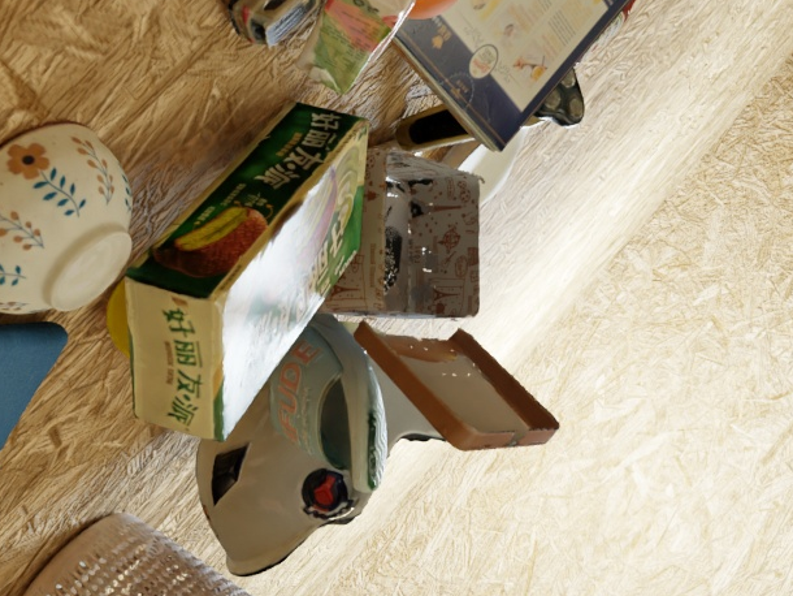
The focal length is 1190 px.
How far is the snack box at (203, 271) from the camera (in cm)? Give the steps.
Opposite edges: (361, 117), (142, 420)
Physical span ≈ 24.4 cm
Span in the image = √((361 − 142)² + (420 − 117)²) = 374 px
Distance = focal length × physical span / span in the image = 1190 × 24.4 / 374 = 77.6 cm
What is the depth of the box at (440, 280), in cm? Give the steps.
Opposite edges: (373, 148), (469, 451)
Physical span ≈ 25.7 cm
Span in the image = √((469 − 373)² + (451 − 148)²) = 318 px
Distance = focal length × physical span / span in the image = 1190 × 25.7 / 318 = 96.2 cm
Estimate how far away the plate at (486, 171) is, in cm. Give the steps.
Opposite edges: (429, 154), (531, 128)
Physical span ≈ 11.2 cm
Span in the image = √((531 − 429)² + (154 − 128)²) = 105 px
Distance = focal length × physical span / span in the image = 1190 × 11.2 / 105 = 126.9 cm
